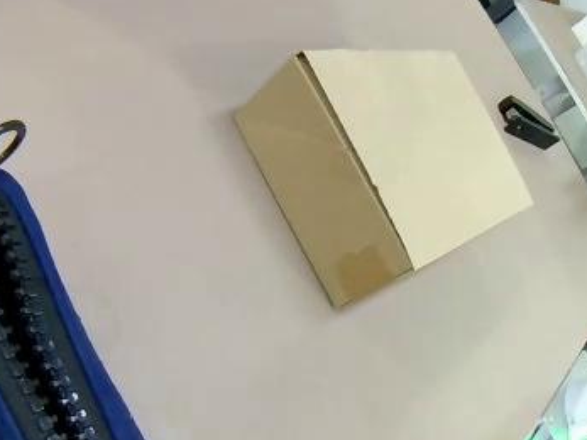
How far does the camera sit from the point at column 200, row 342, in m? Close to 0.397 meters.
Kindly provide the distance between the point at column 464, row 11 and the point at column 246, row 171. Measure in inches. 24.9 inches
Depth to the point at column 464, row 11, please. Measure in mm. 948 millimeters from the camera.
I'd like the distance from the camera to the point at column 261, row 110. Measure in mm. Roughly 484 millimeters from the viewpoint.
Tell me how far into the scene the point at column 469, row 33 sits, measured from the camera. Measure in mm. Looks like 921 millimeters.
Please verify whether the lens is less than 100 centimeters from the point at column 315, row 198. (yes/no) Yes
